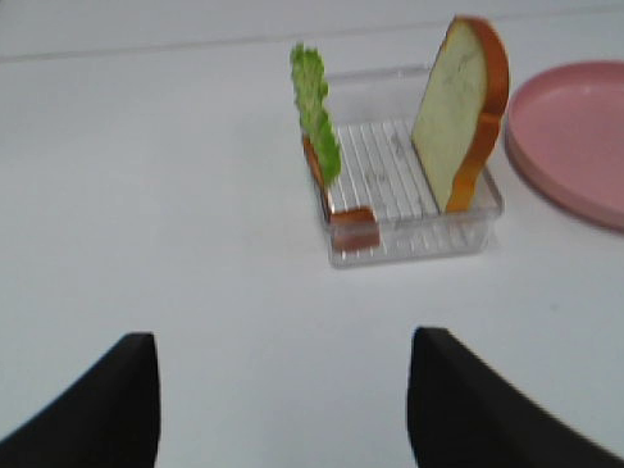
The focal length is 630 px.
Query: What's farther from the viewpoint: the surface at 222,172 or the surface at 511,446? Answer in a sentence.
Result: I'd go with the surface at 222,172.
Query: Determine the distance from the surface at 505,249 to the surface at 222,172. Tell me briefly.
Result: Straight line: 25.0 cm.
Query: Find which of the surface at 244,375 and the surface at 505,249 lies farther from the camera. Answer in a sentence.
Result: The more distant is the surface at 505,249.
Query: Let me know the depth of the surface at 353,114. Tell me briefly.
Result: Maybe 60.8 cm.
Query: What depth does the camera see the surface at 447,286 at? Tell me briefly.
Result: 48.3 cm or so.
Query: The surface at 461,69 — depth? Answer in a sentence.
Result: Its depth is about 48.1 cm.
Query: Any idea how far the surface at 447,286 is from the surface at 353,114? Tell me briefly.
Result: Looks like 20.9 cm.
